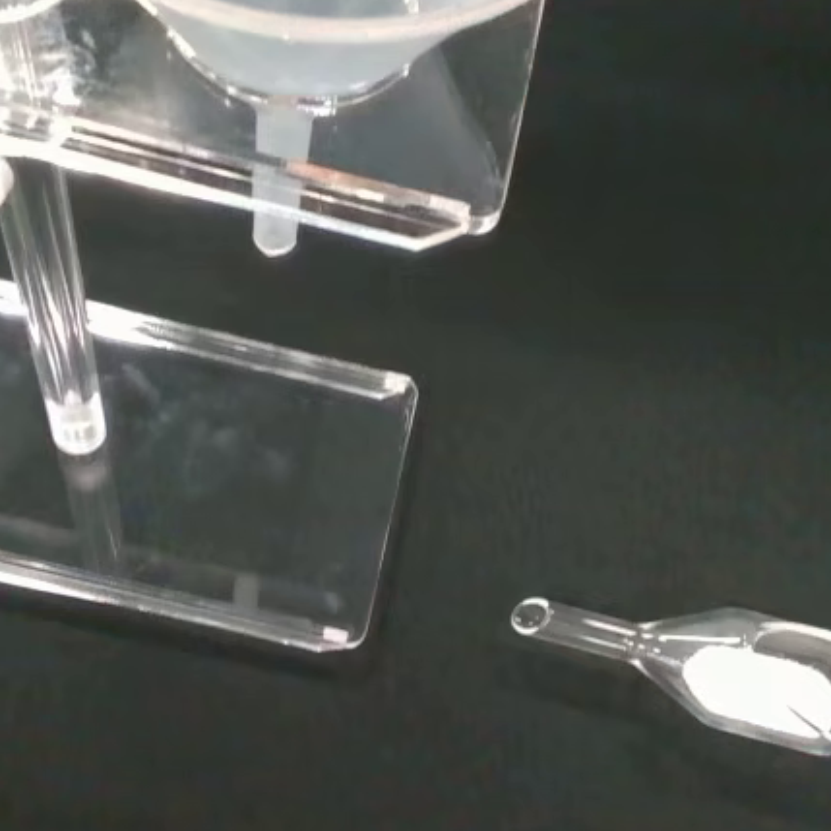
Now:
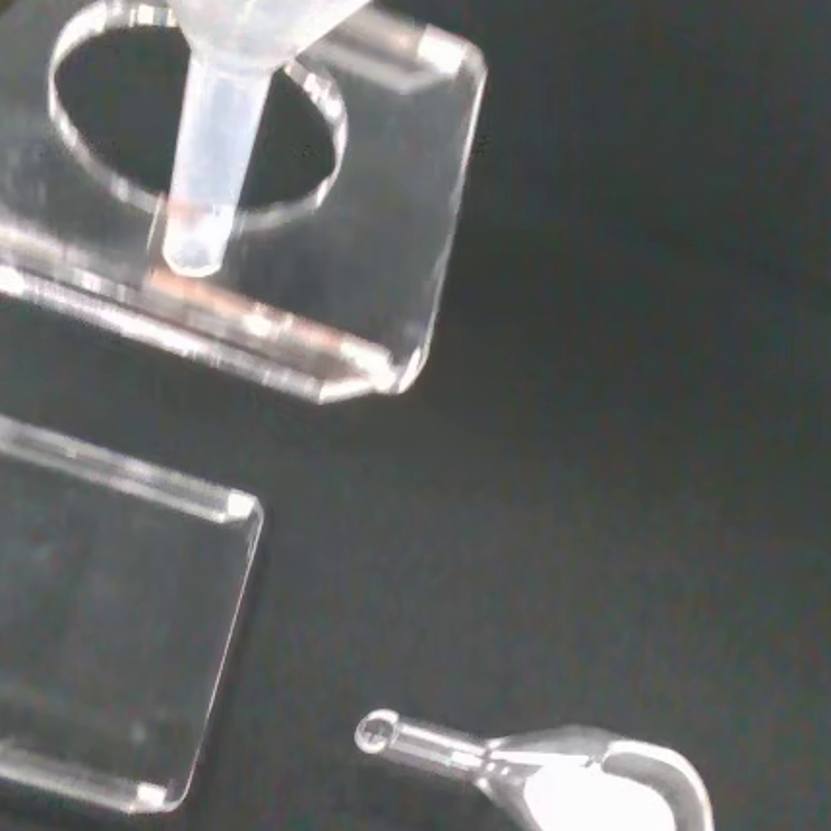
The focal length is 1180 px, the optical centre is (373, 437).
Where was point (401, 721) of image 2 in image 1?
[554, 606]
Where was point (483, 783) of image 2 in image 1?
[637, 663]
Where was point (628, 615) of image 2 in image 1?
[790, 505]
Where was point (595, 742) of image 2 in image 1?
[750, 624]
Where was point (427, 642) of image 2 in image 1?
[580, 537]
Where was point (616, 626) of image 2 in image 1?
[778, 517]
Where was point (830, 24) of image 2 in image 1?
out of view
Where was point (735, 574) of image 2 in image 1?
out of view
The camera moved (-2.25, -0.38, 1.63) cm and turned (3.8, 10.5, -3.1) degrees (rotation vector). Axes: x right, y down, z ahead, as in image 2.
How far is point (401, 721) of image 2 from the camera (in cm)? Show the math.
Match in image 1: (554, 606)
Lens distortion: small
Without the rotation = (554, 606) rotated by (-3.8, -10.5, 3.1) degrees = (326, 688)
Shift in x = 326 - 401 = -75 px
Pixels from centre = 326 - 373 = -47 px
Depth = (focal length · move right - pixels from centre · move ahead) / shift = (1180 · (-2.25) - (-47) · 1.63) / (-75) = (-2655 - (-76.61)) / (-75) = -2578.39 / (-75) = 34.4 cm
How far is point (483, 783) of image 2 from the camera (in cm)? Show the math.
Match in image 1: (637, 663)
Lens distortion: small
Without the rotation = (637, 663) rotated by (-3.8, -10.5, 3.1) degrees = (404, 747)
Shift in x = 404 - 483 = -79 px
Pixels from centre = 404 - 373 = 31 px
Depth = (focal length · move right - pixels from centre · move ahead) / shift = (1180 · (-2.25) - 31 · 1.63) / (-79) = (-2655 - 50.53) / (-79) = -2705.53 / (-79) = 34.2 cm
